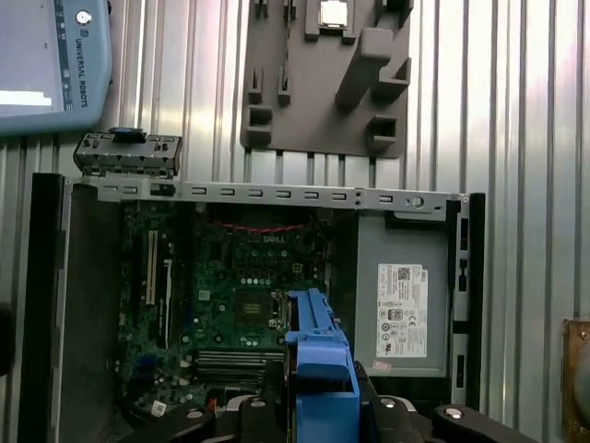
Is the distance from the camera to pixel (554,201) smaller than the distance from the camera to pixel (461,261)? Answer yes or no.

No.

From the camera's point of view, which is nearer: pixel (61,204) or pixel (173,367)?

pixel (61,204)

Please tell me the depth of pixel (291,103) as seen from the camera. Roughly is fine.

Pixel (291,103) sits about 45 centimeters away.

What distance separates pixel (156,235) from the camera? Roughly is fine.

That's 42 centimeters.

